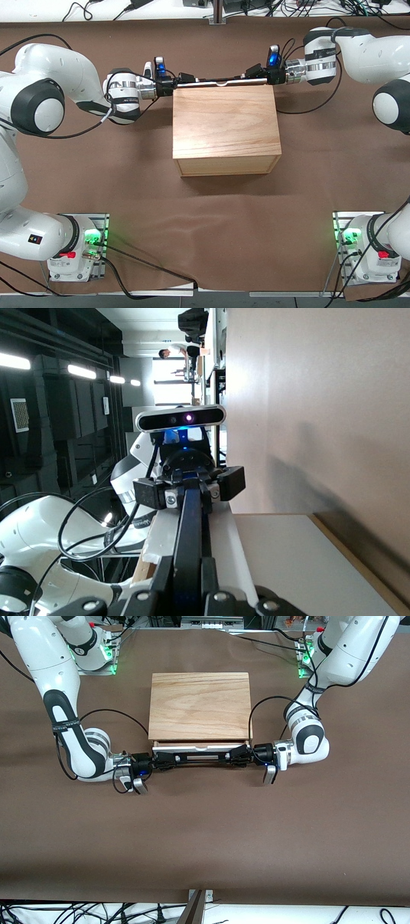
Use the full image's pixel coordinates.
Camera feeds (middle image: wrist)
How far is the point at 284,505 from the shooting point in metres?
0.519

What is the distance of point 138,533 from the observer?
0.524 metres

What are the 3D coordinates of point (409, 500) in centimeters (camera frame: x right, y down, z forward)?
(14.9, 2.8, 21.1)

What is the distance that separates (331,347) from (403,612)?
0.265 meters

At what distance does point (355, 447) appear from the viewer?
28.3 cm

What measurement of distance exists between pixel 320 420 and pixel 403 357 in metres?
0.150

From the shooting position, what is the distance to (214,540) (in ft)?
0.727

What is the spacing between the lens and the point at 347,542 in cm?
30.2

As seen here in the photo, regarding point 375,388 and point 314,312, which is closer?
point 375,388

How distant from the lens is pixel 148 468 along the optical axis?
0.344m

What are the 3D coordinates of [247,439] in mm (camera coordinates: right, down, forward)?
(124, -64, 849)

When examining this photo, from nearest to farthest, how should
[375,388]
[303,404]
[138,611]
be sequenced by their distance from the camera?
[138,611]
[375,388]
[303,404]

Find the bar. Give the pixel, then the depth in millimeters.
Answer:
(189, 535), 174 millimeters

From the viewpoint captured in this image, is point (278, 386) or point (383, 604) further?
point (278, 386)

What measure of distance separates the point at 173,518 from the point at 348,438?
0.190 metres

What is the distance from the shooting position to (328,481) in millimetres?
343

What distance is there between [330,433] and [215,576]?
0.846 feet

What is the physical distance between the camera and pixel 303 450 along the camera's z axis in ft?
1.379
